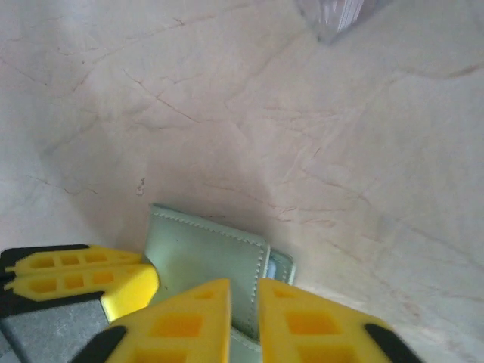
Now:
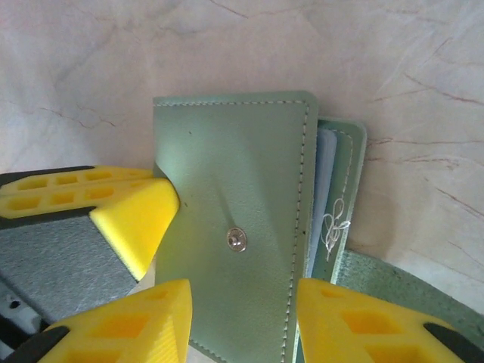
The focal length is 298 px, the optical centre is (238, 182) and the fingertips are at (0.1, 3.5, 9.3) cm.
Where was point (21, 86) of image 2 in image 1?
[7, 158]
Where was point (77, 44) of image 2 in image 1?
[63, 128]
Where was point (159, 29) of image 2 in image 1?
[134, 123]
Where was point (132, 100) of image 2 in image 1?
[111, 173]
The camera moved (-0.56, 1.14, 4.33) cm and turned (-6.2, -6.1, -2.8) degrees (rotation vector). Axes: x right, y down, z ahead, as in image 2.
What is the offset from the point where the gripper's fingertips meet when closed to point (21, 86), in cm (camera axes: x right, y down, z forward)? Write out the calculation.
In image 1: (7, 158)
Lens distortion: small
Corrected for the turn = (7, 158) rotated by (6.2, 6.1, 2.8) degrees = (53, 118)
Shift in x = 53 − 21 = 32 px
Pixels from centre = 53 − 238 = -185 px
Depth = (focal length × move right − pixels from centre × move ahead) ÷ shift = (298 × (-0.56) − (-185) × 4.33) ÷ 32 = (-166.88 − (-801.05)) ÷ 32 = 634.17 ÷ 32 = 19.8 cm
Right of the camera ≈ -14.6 cm
Down from the camera ≈ -6.5 cm
From the fingertips = (right, down, depth) − fingertips = (-14.6, -6.5, 19.8) − (0.1, 3.5, 9.3) = (-14.7, -10.0, 10.5) cm
Between the fingers? no
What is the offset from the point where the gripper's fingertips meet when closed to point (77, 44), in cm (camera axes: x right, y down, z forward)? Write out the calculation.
In image 1: (63, 128)
Lens distortion: small
Corrected for the turn = (63, 128) rotated by (6.2, 6.1, 2.8) degrees = (103, 90)
Shift in y = 90 − 44 = 46 px
Pixels from centre = 90 − 182 = -92 px
Depth = (focal length × move down − pixels from centre × move ahead) ÷ shift = (298 × 1.14 − (-92) × 4.33) ÷ 46 = (339.72 − (-398.36)) ÷ 46 = 738.08 ÷ 46 = 16.0 cm
Right of the camera = (x − centre x) × depth ÷ focal length = (77 − 238) × 16.0 ÷ 298 = -8.6 cm
Down from the camera = (y − centre y) × depth ÷ focal length = (44 − 182) × 16.0 ÷ 298 = -7.4 cm
From the fingertips = (right, down, depth) − fingertips = (-8.6, -7.4, 16.0) − (0.1, 3.5, 9.3) = (-8.7, -10.9, 6.7) cm
Between the fingers? no
